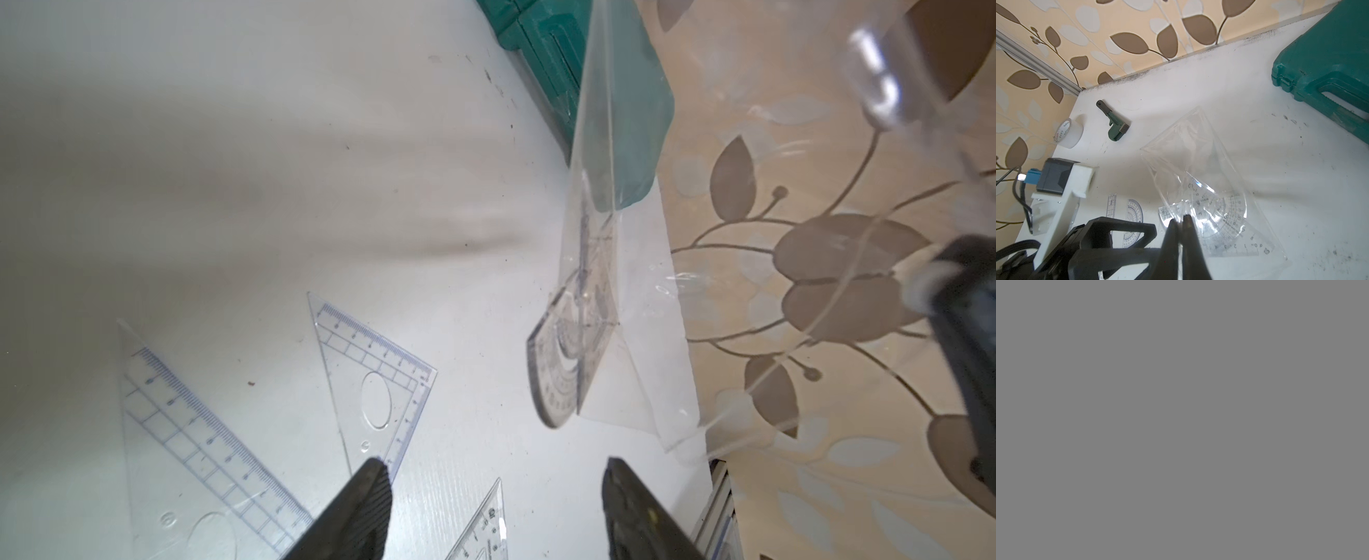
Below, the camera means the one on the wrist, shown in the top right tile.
the depth at the protractor at <1224, 208>? I need it in cm. Answer: 27.3 cm.
Need the camera-distance difference: pixel <1154, 37> minus pixel <1290, 160>. I need it in cm. Answer: 19.6 cm.
Is pixel <1334, 149> farther from the camera than pixel <1066, 74>, or is it the other way around? Answer: Pixel <1066, 74>.
Taking depth into account, what's the distance between the protractor at <1224, 208> and pixel <1293, 46>? I need it in cm. Answer: 27.4 cm.
Checking: how far is pixel <1054, 209> from my camera right now? I need it in cm. Answer: 17.3 cm.
